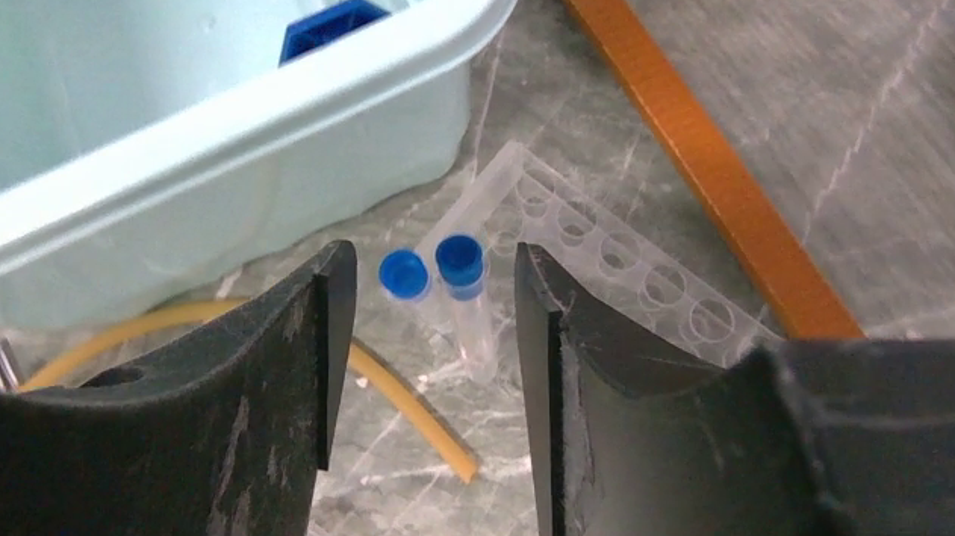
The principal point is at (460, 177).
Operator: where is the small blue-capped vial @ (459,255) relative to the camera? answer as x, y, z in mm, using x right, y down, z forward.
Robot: (0, 21, 181)
